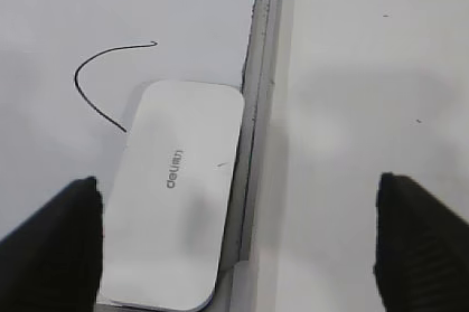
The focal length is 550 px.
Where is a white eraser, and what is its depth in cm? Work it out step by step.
Position in the image: (175, 195)
Edge pixels: (114, 185), (227, 204)
Size in the image = sqrt((227 - 114)^2 + (204 - 185)^2) = 115 px
Physical size ≈ 6.2 cm
Depth = focal length * physical size / size in the image = 550 * 6.2 / 115 = 29.7 cm
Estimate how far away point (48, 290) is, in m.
0.088
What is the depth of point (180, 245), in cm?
27.6
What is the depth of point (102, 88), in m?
0.369
